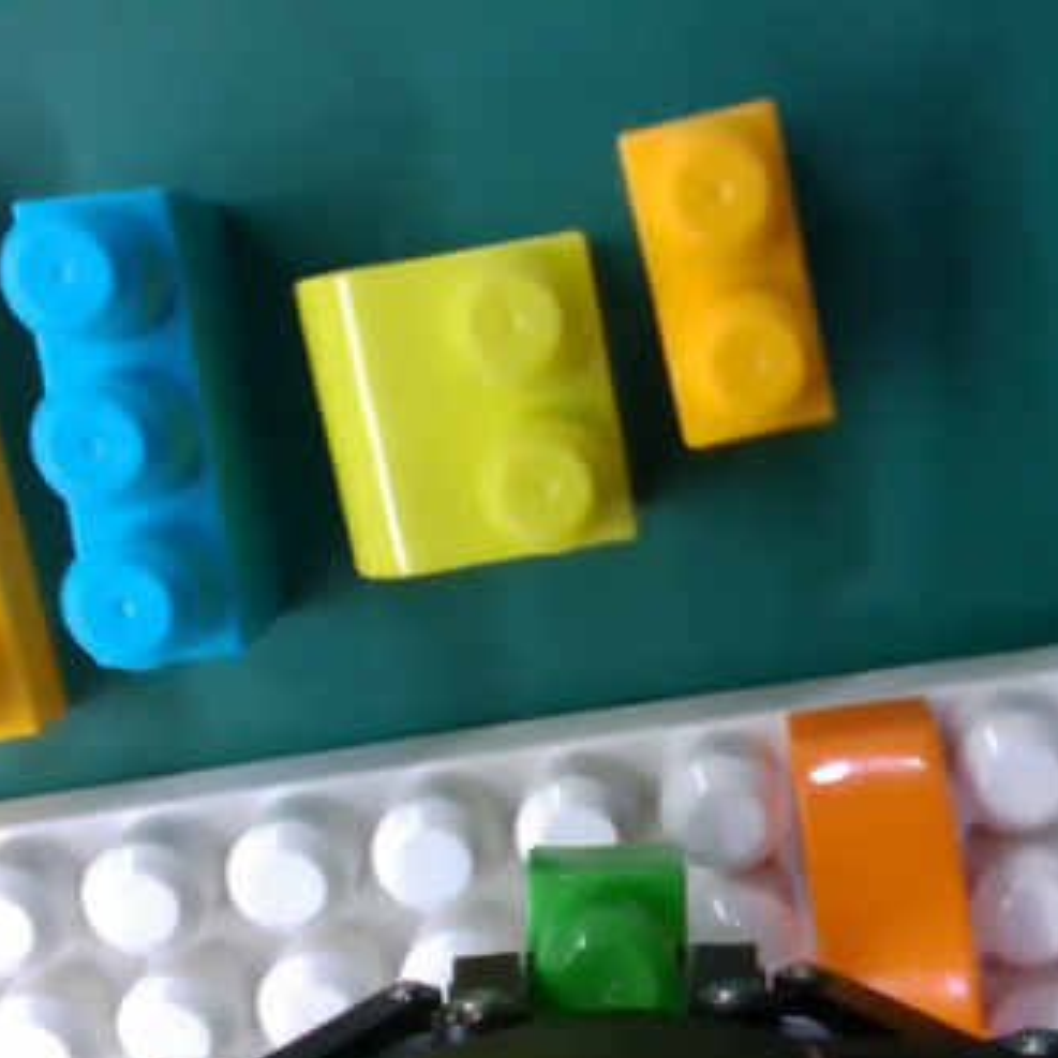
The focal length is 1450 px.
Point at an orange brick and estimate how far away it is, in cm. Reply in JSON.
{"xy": [873, 776], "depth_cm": 30.7}
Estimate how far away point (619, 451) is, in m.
0.300
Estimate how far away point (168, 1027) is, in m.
0.328
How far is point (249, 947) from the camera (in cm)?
33.1
